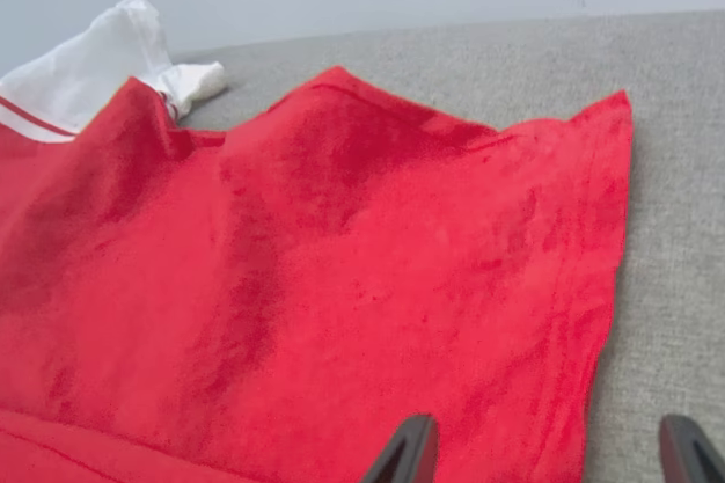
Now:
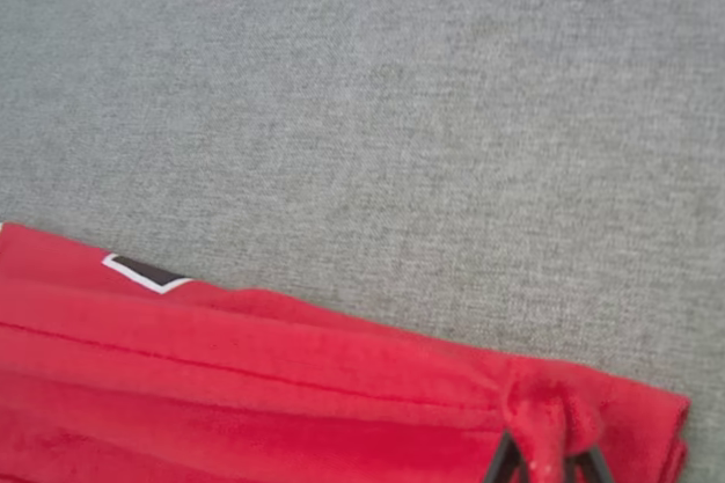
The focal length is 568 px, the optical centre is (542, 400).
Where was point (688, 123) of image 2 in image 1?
[659, 398]
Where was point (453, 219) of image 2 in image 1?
out of view
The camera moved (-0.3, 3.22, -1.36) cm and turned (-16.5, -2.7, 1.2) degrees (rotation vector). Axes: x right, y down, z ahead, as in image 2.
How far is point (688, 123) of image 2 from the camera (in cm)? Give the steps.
Match in image 1: (659, 398)
Lens distortion: small
Without the rotation = (659, 398) rotated by (16.5, 2.7, -1.2) degrees = (691, 226)
Shift in y = 226 - 123 = 103 px
Pixels from centre = 226 - 400 = -174 px
Depth = (focal length * move down - pixels from centre * move ahead) / shift = (568 * 3.22 - (-174) * (-1.36)) / 103 = (1828.96 - 236.64) / 103 = 1592.32 / 103 = 15.5 cm
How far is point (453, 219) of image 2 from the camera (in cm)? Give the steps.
Match in image 1: out of view, so can't triangulate
Depth by eye: about 16.0 cm
